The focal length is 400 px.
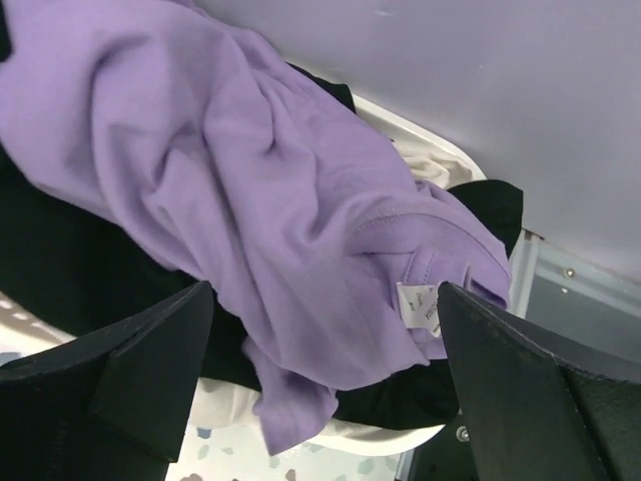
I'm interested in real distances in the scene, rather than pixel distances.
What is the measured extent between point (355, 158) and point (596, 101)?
0.149 m

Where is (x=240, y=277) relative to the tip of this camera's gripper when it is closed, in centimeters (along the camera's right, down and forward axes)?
(-3.9, -0.4, 3.1)

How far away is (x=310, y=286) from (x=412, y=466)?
0.832 feet

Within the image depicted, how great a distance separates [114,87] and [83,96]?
0.043 ft

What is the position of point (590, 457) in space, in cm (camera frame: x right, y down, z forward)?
(4.4, 3.6, 6.6)

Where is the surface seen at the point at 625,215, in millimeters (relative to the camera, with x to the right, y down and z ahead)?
(253, -26, 332)

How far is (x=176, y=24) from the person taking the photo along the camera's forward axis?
0.175 meters

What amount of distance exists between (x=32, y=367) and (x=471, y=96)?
0.271 m

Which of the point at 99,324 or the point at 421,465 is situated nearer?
the point at 99,324

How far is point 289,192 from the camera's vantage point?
19.4cm

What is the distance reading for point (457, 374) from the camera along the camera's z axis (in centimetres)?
13.0

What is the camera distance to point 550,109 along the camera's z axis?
25.0 cm

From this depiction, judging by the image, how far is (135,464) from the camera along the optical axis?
0.297 feet

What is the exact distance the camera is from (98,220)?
0.667 ft

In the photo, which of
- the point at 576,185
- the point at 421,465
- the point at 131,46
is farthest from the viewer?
the point at 421,465

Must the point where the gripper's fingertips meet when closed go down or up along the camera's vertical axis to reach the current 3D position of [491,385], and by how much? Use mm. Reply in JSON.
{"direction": "down", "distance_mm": 18}

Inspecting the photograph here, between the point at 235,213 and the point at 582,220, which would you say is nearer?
the point at 235,213

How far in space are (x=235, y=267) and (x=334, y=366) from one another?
69mm

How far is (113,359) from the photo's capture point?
81 mm

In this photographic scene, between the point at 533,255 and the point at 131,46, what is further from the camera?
the point at 533,255

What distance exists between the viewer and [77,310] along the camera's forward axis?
0.189 m

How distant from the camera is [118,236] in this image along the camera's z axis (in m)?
0.205

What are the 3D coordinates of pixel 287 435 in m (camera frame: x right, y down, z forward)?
(-0.023, 0.105, 0.219)

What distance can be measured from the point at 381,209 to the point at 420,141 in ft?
0.447

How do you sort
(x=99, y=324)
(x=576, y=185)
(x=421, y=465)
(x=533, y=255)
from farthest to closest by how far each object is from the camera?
(x=533, y=255), (x=421, y=465), (x=576, y=185), (x=99, y=324)

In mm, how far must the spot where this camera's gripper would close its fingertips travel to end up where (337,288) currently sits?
35

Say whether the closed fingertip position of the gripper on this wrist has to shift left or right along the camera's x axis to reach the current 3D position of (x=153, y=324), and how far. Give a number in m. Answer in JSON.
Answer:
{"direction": "left", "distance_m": 0.044}
